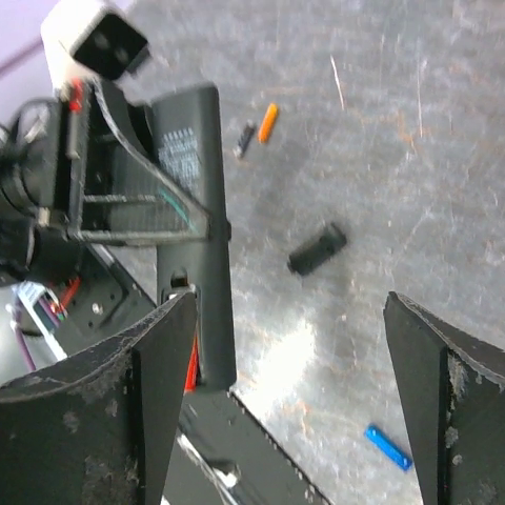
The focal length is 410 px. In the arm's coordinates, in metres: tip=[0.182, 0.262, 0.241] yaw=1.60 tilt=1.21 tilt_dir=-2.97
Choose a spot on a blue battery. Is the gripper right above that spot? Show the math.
Blue battery: at (377, 437)
Spot straight below the gripper: (382, 346)
Gap right in the image ≈ -0.008 m
Gap up in the image ≈ -0.072 m
Image right, in the arm's axes = (cos(yaw), sin(yaw)) = (cos(1.60), sin(1.60)) = (-0.029, 1.000)
Image up, in the arm's axes = (-sin(yaw), cos(yaw)) = (-1.000, -0.029)
Move = gap right × image right + gap up × image up = -0.008 × (-0.029, 1.000) + (-0.072) × (-1.000, -0.029) = (0.072, -0.006) m
Goal = tip + move = (0.182, 0.262) + (0.072, -0.006) = (0.254, 0.256) m
Length of the move = √(0.072² + (-0.006)²) = 0.072 m
Lined up (within 0.02 m)? 0.072 ≥ 0.02, so no
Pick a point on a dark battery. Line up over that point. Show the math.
Dark battery: at (241, 146)
Spot straight below the gripper: (382, 346)
Gap right in the image ≈ -0.138 m
Gap up in the image ≈ 0.221 m
Image right, in the arm's axes = (cos(yaw), sin(yaw)) = (cos(1.60), sin(1.60)) = (-0.029, 1.000)
Image up, in the arm's axes = (-sin(yaw), cos(yaw)) = (-1.000, -0.029)
Move = gap right × image right + gap up × image up = -0.138 × (-0.029, 1.000) + 0.221 × (-1.000, -0.029) = (-0.217, -0.144) m
Goal = tip + move = (0.182, 0.262) + (-0.217, -0.144) = (-0.035, 0.118) m
Length of the move = √((-0.217)² + (-0.144)²) = 0.260 m
Already lined up (within 0.02 m)? 0.260 ≥ 0.02, so no
